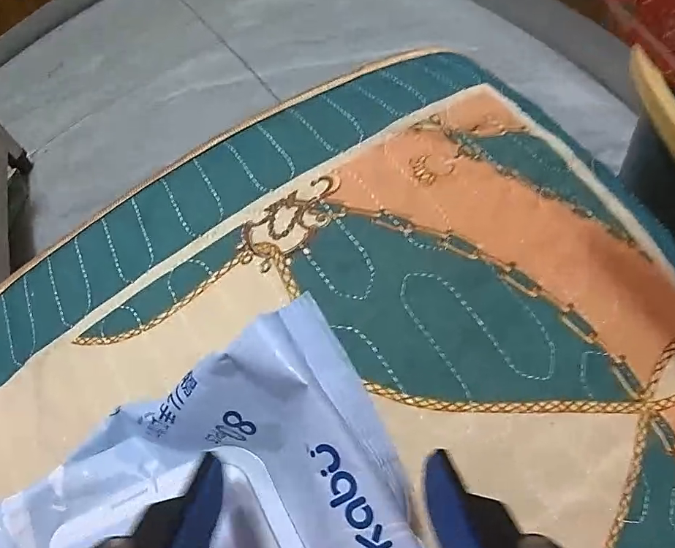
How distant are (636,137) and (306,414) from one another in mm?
281

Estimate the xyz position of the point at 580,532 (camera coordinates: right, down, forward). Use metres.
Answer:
(0.084, 0.082, 0.117)

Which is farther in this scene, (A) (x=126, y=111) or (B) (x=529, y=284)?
(A) (x=126, y=111)

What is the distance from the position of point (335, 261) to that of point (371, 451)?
0.304 ft

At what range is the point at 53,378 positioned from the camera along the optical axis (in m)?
0.17

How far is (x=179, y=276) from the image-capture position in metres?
0.19

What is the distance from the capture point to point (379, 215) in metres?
0.19

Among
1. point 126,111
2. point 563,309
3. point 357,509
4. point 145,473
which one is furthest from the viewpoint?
point 126,111

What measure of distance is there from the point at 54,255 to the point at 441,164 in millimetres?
200

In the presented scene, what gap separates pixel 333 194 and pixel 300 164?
0.082 ft

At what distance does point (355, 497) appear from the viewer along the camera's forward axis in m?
0.10

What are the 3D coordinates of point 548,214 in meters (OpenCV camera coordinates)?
(0.089, -0.028, 0.177)

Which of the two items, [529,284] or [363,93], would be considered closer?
[529,284]

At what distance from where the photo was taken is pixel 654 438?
0.13 meters

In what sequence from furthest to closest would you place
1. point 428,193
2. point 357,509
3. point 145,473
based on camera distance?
1. point 428,193
2. point 145,473
3. point 357,509

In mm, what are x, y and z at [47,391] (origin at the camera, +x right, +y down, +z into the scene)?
(-133, 49, 171)

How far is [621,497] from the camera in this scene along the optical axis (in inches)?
4.70

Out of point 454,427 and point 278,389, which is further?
point 454,427

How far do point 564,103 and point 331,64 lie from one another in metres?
0.34

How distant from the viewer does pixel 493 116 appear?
206 millimetres

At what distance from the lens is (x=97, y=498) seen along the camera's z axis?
0.13 metres

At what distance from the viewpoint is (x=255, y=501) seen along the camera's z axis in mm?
114

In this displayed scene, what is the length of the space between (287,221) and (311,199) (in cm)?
1.5
